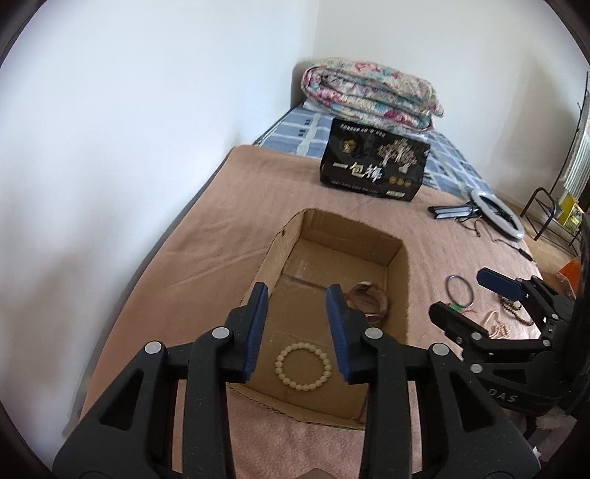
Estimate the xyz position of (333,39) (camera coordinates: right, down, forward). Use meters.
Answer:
(0.239, -1.237, 1.051)

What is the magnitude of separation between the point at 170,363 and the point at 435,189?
680 millimetres

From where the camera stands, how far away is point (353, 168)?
44.9 cm

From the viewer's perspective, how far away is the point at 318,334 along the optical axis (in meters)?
0.252

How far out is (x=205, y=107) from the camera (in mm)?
363

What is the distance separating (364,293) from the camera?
0.957 ft

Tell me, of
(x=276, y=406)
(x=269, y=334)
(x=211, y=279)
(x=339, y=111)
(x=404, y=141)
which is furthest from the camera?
(x=339, y=111)

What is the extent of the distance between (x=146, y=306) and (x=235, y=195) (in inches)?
10.46

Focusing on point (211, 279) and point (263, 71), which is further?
point (263, 71)

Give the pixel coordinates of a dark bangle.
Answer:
(459, 291)

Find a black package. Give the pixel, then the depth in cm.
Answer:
[374,166], 44.8 cm

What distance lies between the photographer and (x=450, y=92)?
107.3 cm

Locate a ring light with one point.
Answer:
(498, 214)

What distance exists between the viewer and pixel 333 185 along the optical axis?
0.487 m

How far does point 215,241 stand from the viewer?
338 millimetres

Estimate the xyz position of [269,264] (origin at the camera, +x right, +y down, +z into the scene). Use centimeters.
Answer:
(-3.1, 3.9, 26.7)

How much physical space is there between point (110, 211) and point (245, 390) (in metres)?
0.261

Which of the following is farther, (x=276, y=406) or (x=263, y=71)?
(x=263, y=71)

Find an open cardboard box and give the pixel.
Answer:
[273,254]

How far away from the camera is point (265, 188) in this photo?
1.494 feet

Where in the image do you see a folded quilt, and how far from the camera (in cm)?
(372, 96), 90.7 cm

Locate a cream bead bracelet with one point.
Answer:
(302,367)

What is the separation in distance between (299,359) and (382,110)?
1.112m
